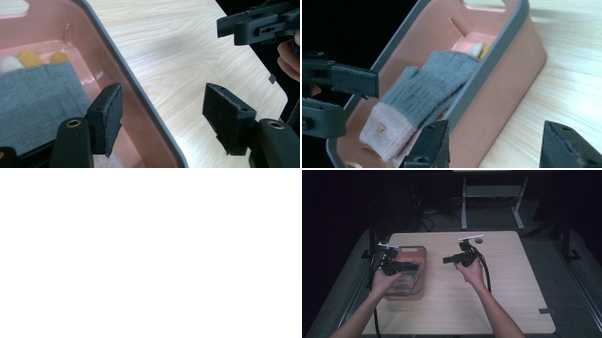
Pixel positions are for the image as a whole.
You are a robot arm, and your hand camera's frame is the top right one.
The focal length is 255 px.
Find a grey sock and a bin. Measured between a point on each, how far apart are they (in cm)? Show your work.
Grey sock: at (425, 100), depth ~ 27.6 cm
Bin: at (490, 111), depth ~ 26.0 cm
Offset in the image plane ~ 7.1 cm
Depth offset = 27.6 - 26.0 = 1.6 cm
Total distance = sqrt(offset in the image plane**2 + depth offset**2) = sqrt(7.1**2 + 1.6**2) = 7.3 cm
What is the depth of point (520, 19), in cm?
23.3
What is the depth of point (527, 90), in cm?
29.6
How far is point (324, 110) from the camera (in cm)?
16.3
